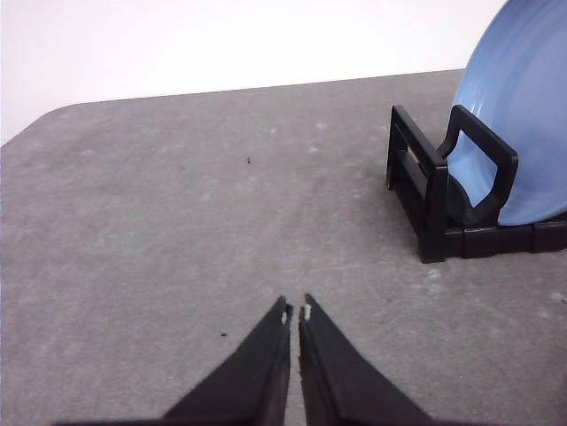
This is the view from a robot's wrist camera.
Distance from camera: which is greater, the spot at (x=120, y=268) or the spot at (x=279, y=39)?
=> The spot at (x=279, y=39) is deeper.
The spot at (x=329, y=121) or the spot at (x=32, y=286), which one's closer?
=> Closer: the spot at (x=32, y=286)
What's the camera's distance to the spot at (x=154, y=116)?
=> Depth: 0.620m.
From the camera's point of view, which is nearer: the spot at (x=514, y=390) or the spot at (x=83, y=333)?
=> It's the spot at (x=514, y=390).
